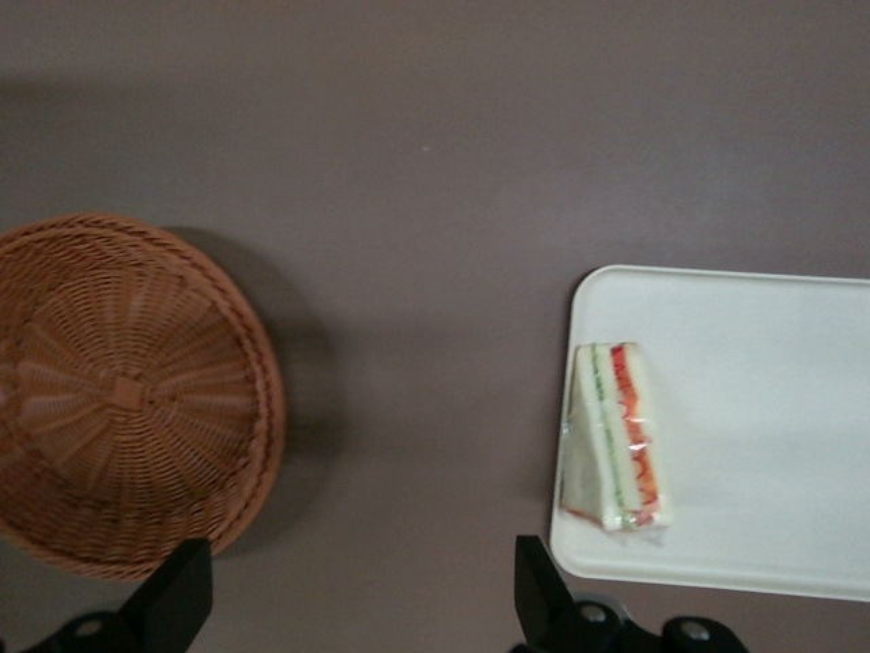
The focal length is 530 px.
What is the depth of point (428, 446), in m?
0.452
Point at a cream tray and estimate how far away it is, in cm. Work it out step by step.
Position in the image: (761, 395)
Edges: (708, 585), (728, 272)
Span in pixels = √((728 − 708)² + (585 − 272)²) = 314 px
Physical span ≈ 26.6 cm
Distance = focal length × physical span / span in pixels = 530 × 26.6 / 314 = 44.9 cm
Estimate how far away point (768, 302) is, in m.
0.416
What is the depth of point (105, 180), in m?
0.438
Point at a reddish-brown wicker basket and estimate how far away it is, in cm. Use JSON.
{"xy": [123, 395], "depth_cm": 44.6}
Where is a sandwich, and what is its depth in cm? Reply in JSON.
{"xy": [623, 436], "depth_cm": 37.4}
